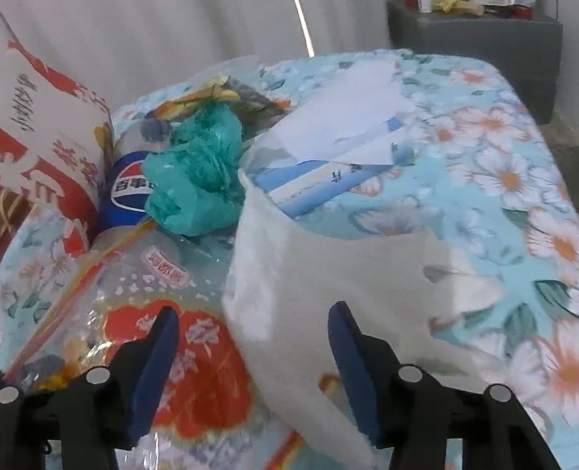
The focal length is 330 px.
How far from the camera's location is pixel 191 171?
17.5cm

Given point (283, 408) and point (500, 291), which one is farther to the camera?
point (500, 291)

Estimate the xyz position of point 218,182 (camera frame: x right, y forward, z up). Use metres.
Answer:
(-0.041, 0.189, 0.031)

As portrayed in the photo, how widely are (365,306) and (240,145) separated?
0.13 metres

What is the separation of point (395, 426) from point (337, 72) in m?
0.39

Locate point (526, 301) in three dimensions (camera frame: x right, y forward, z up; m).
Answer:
(0.147, 0.159, -0.040)

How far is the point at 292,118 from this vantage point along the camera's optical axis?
260 mm

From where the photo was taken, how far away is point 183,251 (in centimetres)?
17.7

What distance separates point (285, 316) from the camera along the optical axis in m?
0.16

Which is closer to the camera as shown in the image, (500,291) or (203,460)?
(203,460)

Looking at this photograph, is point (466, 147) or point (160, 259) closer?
point (160, 259)

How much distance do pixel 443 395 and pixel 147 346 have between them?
0.280 ft

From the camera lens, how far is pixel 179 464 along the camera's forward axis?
113 mm

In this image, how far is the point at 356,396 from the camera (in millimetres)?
84

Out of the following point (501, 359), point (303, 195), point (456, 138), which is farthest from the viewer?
point (456, 138)

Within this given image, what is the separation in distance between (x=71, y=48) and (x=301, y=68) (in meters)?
1.13

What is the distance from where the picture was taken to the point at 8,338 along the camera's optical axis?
0.22m

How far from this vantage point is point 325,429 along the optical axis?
127mm

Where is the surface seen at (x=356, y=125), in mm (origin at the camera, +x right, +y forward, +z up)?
(52, 236, 82)

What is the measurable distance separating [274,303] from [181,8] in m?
1.15

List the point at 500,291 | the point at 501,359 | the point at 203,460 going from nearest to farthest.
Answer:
the point at 203,460, the point at 501,359, the point at 500,291

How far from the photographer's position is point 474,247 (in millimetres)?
191

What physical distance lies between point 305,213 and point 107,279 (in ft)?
0.46
